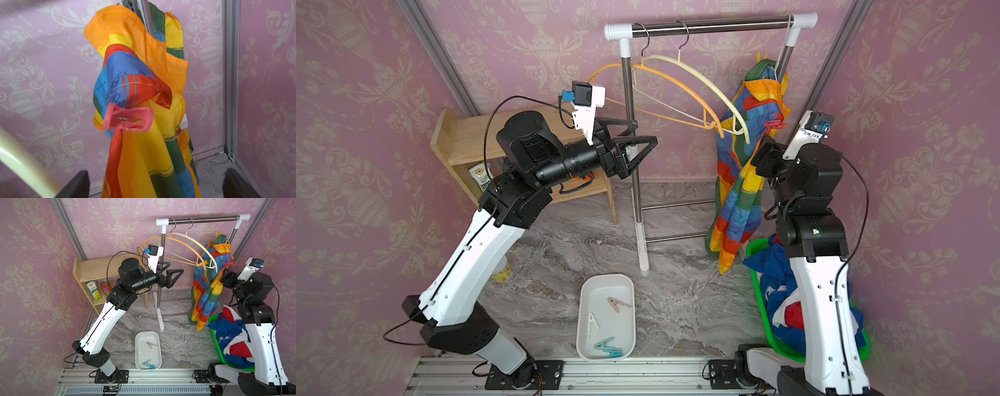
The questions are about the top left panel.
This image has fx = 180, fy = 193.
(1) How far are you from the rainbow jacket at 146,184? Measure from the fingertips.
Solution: approximately 5 centimetres
